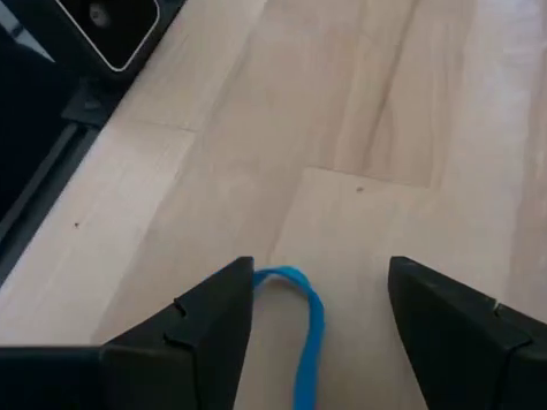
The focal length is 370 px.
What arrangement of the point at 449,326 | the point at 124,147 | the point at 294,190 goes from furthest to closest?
1. the point at 124,147
2. the point at 294,190
3. the point at 449,326

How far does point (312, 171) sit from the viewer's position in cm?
13.4

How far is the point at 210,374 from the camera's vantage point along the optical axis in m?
0.066

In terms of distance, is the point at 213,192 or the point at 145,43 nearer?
the point at 213,192

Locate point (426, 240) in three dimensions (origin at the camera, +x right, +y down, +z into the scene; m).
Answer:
(0.048, 0.011, 0.115)

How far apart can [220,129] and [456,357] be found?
115mm

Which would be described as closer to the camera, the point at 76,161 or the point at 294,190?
the point at 294,190

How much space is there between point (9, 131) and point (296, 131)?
0.432 feet

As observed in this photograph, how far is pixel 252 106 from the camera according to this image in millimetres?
153

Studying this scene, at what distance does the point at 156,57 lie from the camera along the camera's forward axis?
17.9cm

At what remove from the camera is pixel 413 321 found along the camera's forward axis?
0.088m

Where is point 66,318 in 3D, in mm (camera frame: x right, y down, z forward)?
(-69, 38, 125)

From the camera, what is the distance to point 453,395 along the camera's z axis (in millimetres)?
72

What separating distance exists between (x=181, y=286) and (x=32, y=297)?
0.054m

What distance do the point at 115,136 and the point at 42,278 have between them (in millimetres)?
63

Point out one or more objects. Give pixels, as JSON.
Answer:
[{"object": "blue rubber band", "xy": [314, 323]}]

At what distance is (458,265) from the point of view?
10.9cm

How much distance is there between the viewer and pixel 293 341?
10.8 centimetres
